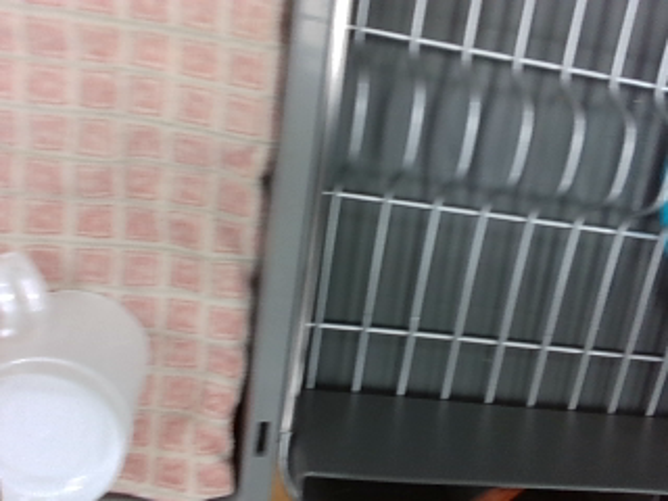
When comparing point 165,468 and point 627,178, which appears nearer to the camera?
point 165,468

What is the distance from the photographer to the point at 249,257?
1.068 feet

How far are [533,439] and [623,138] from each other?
0.643 ft

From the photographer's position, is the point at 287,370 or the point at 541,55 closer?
the point at 287,370

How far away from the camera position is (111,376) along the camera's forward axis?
268mm

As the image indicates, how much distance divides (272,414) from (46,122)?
0.18m

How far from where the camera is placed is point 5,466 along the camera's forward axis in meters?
0.25

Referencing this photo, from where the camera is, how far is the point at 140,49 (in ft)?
0.96

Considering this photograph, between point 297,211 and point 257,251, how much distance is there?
43 millimetres

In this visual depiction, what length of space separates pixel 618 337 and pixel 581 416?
6.1 centimetres

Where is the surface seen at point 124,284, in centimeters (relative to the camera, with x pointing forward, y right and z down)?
(32.0, -11.0, 1.8)

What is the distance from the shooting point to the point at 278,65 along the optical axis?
0.29 m

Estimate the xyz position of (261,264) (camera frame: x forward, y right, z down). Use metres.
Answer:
(0.323, -0.042, 0.007)

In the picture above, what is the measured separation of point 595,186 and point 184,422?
0.949 feet

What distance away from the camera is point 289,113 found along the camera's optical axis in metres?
0.29

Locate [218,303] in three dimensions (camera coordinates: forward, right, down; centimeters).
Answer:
(32.3, -6.4, 2.7)

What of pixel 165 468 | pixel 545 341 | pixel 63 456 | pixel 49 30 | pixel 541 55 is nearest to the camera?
pixel 63 456

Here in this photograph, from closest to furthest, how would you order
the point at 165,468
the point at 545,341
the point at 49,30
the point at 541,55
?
the point at 49,30 → the point at 165,468 → the point at 541,55 → the point at 545,341

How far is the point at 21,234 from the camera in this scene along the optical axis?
0.998 feet

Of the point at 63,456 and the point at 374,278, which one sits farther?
the point at 374,278

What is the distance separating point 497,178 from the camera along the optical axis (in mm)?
402

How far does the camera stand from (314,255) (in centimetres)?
30.6

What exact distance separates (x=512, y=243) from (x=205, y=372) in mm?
209
